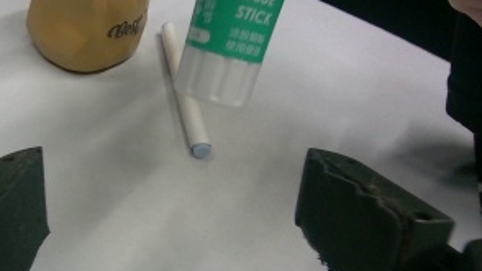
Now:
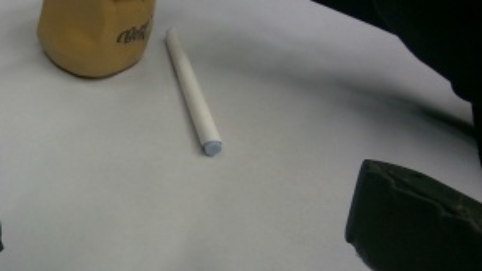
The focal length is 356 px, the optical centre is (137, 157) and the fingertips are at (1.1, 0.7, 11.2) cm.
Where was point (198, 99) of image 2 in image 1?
[190, 99]
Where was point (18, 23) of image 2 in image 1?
[5, 13]
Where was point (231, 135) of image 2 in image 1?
[221, 137]
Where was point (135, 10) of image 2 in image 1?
[127, 4]
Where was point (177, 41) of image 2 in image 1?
[173, 37]
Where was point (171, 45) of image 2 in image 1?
[166, 40]
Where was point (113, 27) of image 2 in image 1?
[104, 20]
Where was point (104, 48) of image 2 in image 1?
[94, 42]
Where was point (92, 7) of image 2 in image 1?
out of view
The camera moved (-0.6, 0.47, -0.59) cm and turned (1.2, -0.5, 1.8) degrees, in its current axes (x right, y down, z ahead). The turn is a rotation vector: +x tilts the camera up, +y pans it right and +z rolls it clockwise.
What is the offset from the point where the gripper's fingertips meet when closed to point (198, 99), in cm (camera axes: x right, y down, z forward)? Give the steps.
Match in image 1: (190, 99)
Lens distortion: small
With the camera's turn undone = (190, 99) rotated by (-1.2, 0.5, -1.8) degrees = (191, 105)
Parallax in x = 191 - 198 = -7 px, too small to triangulate
Depth by eye ~ 24.4 cm
Right of the camera = (x - centre x) * depth / focal length = (198 - 137) * 24.4 / 356 = 4.2 cm
Down from the camera = (y - centre y) * depth / focal length = (99 - 157) * 24.4 / 356 = -4.0 cm
From the fingertips = (right, down, depth) - fingertips = (4.2, -4.0, 24.4) - (1.1, 0.7, 11.2) = (3.1, -4.7, 13.2) cm
Between the fingers? no
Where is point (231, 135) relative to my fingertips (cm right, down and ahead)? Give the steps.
Match in image 1: (221, 137)
Lens distortion: small
With the camera's turn undone = (221, 137) rotated by (-1.2, 0.5, -1.8) degrees = (224, 142)
Parallax in x = 224 - 231 = -7 px, too small to triangulate
Depth by eye ~ 24.2 cm
Right of the camera = (x - centre x) * depth / focal length = (231 - 137) * 24.2 / 356 = 6.4 cm
Down from the camera = (y - centre y) * depth / focal length = (135 - 157) * 24.2 / 356 = -1.5 cm
From the fingertips = (right, down, depth) - fingertips = (6.4, -1.5, 24.2) - (1.1, 0.7, 11.2) = (5.3, -2.2, 13.0) cm
Between the fingers? no
